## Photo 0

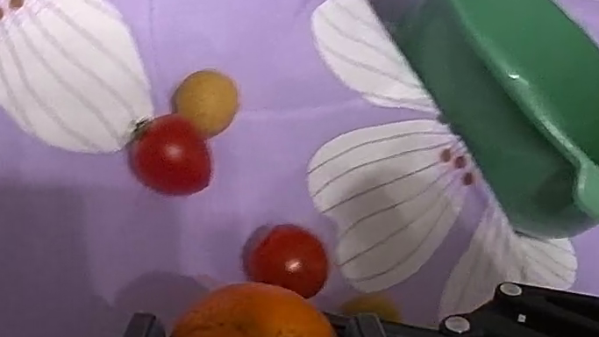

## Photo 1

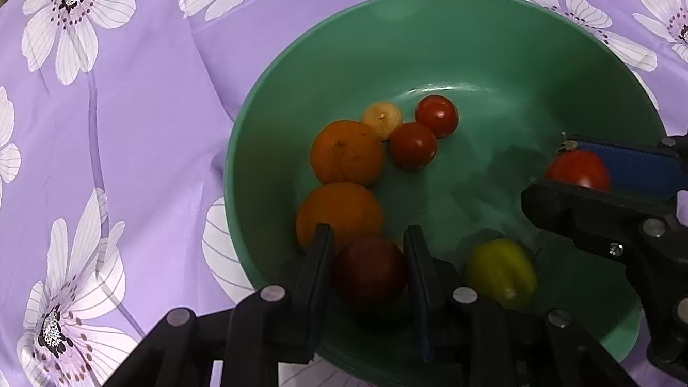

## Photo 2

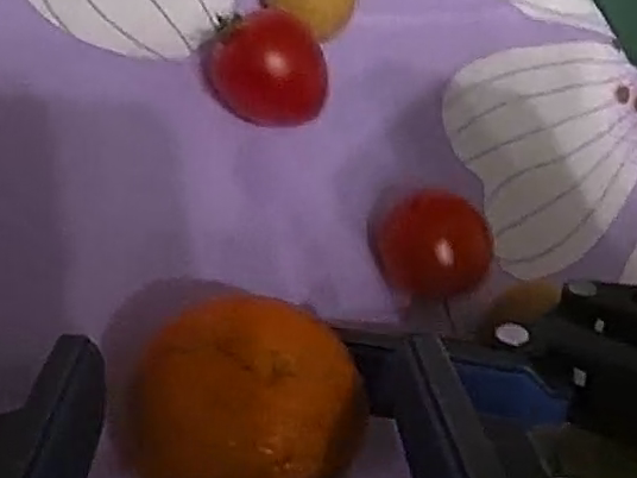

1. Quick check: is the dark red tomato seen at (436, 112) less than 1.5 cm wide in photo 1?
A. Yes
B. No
B
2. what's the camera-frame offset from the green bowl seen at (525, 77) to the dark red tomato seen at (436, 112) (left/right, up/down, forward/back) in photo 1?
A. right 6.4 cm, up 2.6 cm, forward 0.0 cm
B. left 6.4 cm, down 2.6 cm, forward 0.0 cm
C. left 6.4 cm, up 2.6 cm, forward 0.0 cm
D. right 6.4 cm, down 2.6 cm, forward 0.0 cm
B
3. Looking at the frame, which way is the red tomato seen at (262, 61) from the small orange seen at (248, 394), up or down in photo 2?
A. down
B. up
B
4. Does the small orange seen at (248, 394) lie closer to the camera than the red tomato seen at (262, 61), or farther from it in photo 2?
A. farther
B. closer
B
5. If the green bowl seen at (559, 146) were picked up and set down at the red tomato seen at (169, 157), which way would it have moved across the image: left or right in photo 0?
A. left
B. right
A
